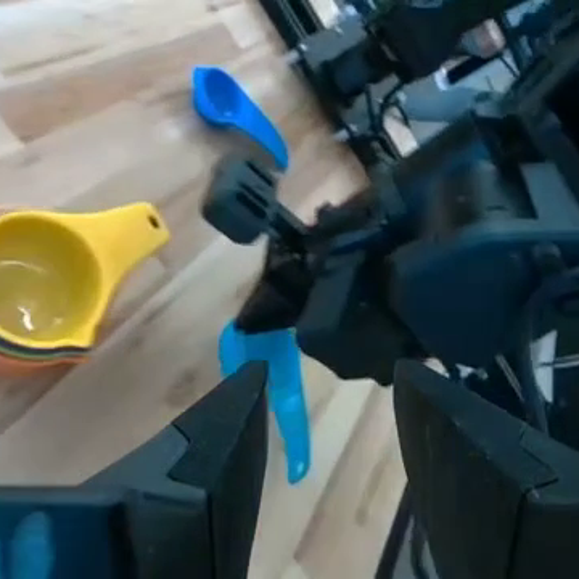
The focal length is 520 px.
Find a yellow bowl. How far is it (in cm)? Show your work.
Position in the image: (47, 259)
Endpoints: (55, 213), (63, 348)
Apparent size = √((63 - 55)² + (348 - 213)²) = 135 px
Actual size ≈ 7.3 cm
Distance from the camera = focal length × actual size / apparent size = 520 × 7.3 / 135 = 28.1 cm
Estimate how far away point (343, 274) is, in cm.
27.4
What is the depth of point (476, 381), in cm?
76.1
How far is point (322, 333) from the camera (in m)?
0.255
